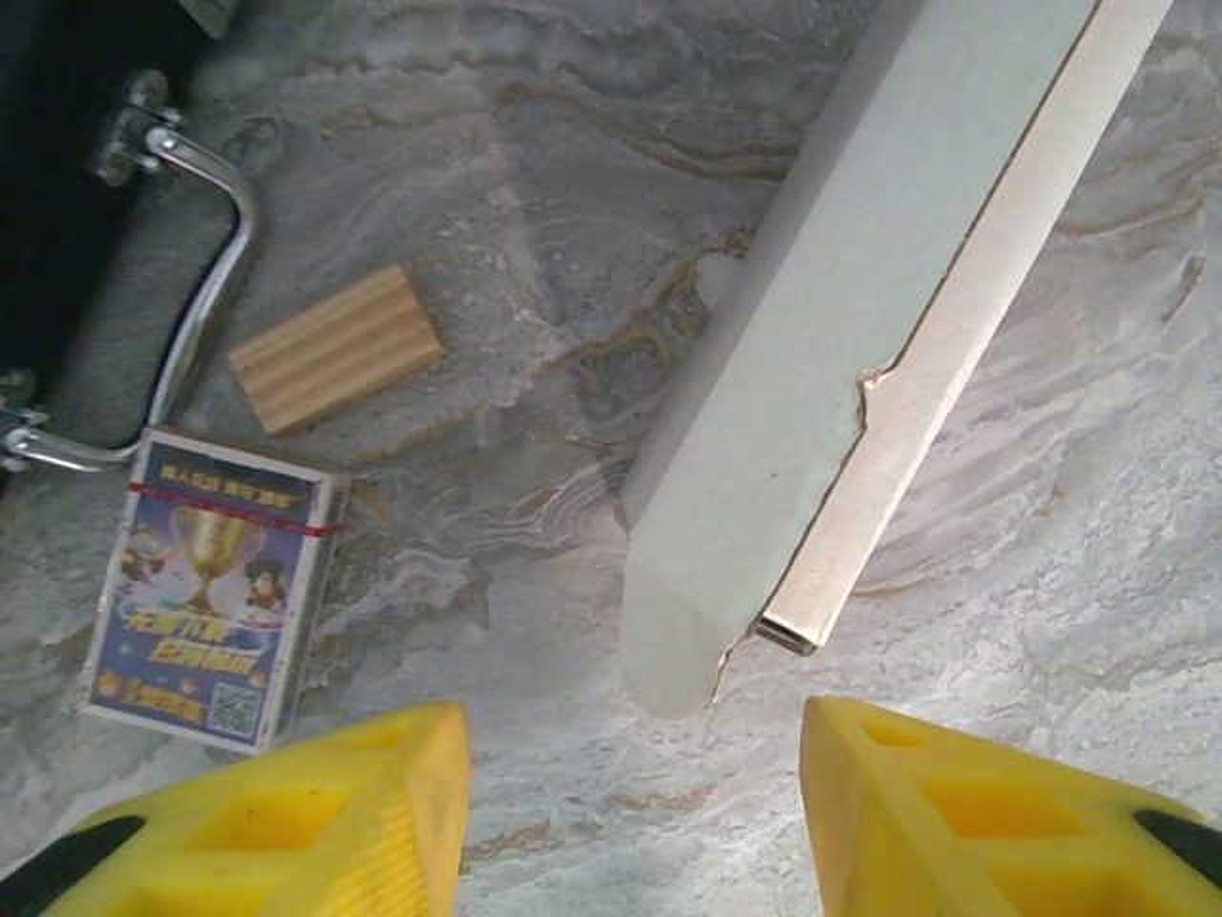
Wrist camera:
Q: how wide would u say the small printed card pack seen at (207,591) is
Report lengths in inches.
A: 2.5
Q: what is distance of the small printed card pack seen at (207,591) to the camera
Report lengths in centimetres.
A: 22.4
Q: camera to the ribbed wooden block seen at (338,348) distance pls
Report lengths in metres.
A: 0.228
